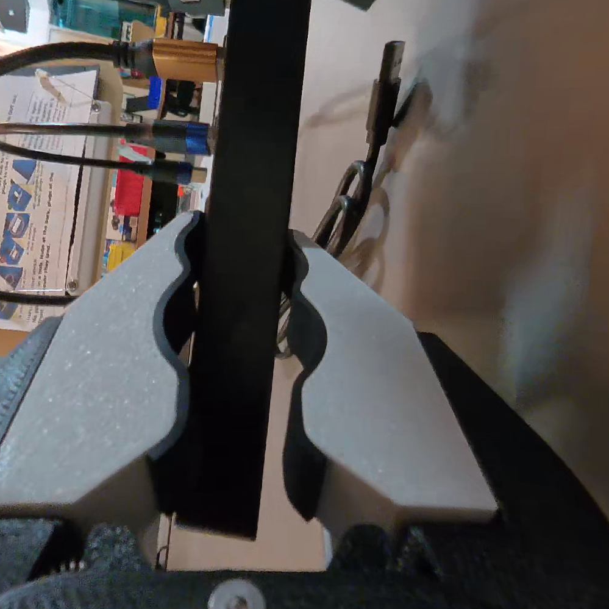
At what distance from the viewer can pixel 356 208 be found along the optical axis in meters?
0.197

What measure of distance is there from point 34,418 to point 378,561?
5.2 cm

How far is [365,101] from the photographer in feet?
0.701

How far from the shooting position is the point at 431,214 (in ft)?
0.532

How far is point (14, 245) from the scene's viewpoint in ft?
1.569

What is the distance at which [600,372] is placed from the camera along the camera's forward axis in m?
0.106

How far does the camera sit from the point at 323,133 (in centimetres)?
25.7

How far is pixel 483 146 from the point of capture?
0.142 metres

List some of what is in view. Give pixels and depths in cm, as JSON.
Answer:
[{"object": "black USB hub", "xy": [250, 261], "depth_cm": 12.3}]

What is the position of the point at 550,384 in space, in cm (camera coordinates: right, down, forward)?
(5.3, 1.7, 11.7)

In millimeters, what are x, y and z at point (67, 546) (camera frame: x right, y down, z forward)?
(-30, 30, 61)

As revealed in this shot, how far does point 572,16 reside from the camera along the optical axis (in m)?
0.118
